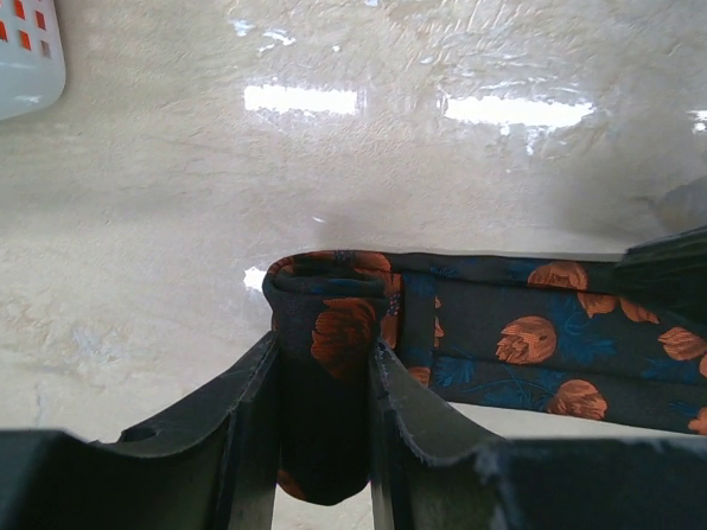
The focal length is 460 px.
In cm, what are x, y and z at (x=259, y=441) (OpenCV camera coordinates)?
(-1.9, 3.5, 9.0)

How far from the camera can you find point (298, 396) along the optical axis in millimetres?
119

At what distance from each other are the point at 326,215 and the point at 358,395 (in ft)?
0.32

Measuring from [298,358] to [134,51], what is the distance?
16.0 centimetres

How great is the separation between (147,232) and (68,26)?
94mm

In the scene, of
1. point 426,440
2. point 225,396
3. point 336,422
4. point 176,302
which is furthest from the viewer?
point 176,302

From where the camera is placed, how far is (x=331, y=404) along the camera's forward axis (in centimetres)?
11.8

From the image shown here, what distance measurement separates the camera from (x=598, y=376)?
18.6 cm

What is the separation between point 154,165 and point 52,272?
0.261 ft

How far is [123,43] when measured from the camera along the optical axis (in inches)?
7.71

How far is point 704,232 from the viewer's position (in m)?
0.13

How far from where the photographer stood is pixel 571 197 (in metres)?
0.18

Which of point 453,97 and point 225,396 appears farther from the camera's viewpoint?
point 453,97

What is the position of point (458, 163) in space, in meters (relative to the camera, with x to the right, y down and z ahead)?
(0.042, -0.041, 0.186)

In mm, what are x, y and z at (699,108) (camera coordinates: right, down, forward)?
(127, -58, 169)

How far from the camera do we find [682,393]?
0.18 m

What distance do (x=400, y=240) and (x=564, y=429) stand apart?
11.2 cm

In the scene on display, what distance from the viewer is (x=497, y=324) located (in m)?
0.19

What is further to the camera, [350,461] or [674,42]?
[674,42]

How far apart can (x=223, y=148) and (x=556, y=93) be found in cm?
13.6

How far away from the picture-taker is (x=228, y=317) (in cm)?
21.7

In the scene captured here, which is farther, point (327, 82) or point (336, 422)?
point (327, 82)

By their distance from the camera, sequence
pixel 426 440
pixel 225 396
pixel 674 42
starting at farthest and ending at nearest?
pixel 674 42
pixel 225 396
pixel 426 440
